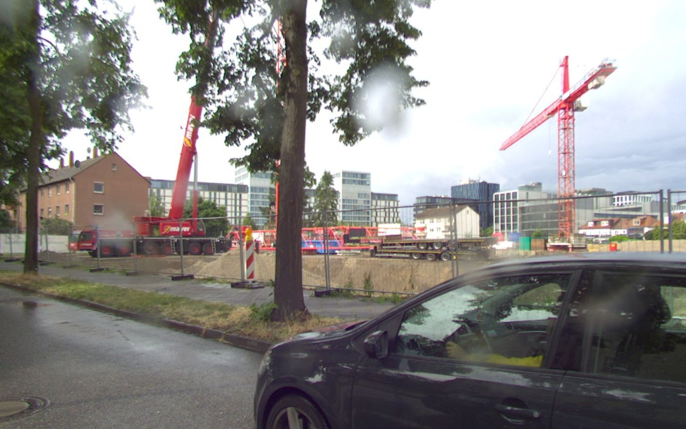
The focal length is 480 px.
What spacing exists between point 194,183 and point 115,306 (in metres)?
43.7

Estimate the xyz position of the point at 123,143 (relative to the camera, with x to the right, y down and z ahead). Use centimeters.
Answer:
(-906, -283, 1984)

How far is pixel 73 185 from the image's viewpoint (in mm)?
60349

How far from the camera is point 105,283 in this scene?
49.9 ft

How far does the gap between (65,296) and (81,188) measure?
55.3 meters

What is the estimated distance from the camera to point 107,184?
207 ft

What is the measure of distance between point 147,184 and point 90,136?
51306 millimetres

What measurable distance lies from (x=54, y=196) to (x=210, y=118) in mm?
67388

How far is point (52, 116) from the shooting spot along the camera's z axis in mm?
18955

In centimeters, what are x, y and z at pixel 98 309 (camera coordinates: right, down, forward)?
(-536, 202, 1048)

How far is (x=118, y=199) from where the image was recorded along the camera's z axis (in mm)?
63926

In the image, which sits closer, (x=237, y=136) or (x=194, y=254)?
(x=237, y=136)

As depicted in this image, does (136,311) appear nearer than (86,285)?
Yes

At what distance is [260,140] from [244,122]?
0.59 meters

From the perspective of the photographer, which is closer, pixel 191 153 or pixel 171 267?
pixel 171 267

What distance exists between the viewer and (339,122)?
32.3 feet

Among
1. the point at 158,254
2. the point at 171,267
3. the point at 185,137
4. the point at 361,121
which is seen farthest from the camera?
the point at 185,137

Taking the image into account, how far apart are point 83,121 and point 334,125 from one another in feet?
47.6

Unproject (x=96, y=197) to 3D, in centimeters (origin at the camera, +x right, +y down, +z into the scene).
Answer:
(-3174, -203, 6192)

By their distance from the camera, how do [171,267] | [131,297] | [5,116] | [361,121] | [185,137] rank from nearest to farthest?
[361,121] → [131,297] → [5,116] → [171,267] → [185,137]

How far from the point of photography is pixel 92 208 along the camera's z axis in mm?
61459

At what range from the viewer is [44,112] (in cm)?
1876

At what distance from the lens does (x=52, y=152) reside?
2620cm
